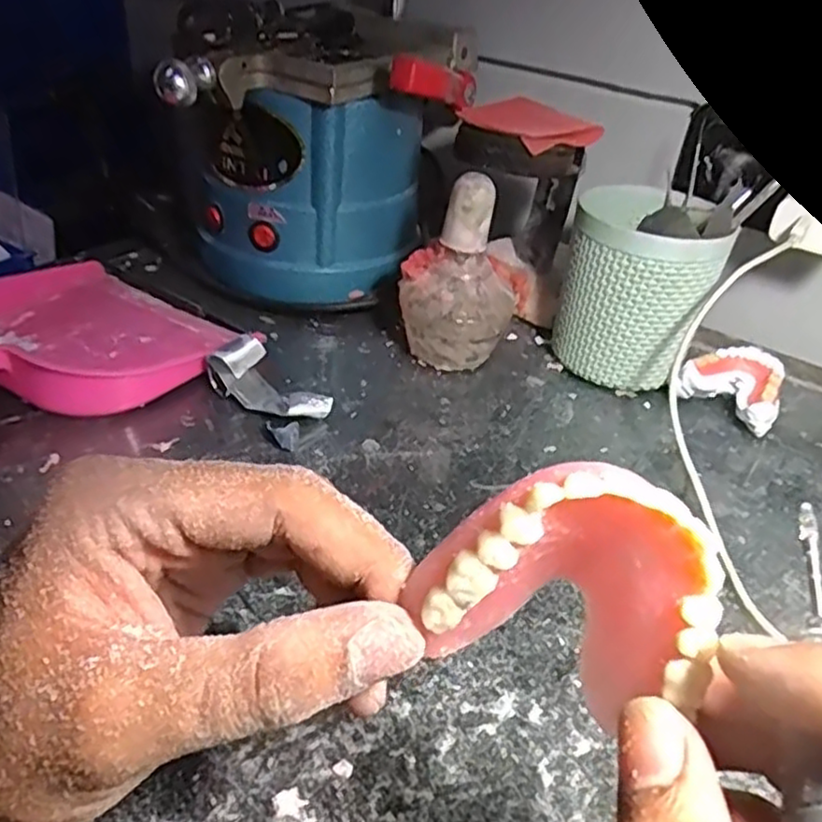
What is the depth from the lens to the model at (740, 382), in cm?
45.5
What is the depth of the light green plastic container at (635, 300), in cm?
45.4
